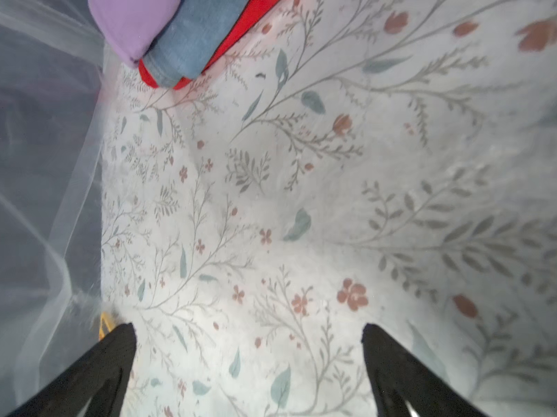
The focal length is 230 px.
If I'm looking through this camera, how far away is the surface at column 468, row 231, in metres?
0.114 metres
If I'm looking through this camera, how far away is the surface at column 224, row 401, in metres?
0.196 metres
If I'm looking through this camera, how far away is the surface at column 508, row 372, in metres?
0.104 metres
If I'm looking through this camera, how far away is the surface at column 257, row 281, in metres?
0.183 metres
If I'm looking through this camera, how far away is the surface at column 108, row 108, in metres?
0.434 metres
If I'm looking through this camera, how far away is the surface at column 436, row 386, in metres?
0.068 metres
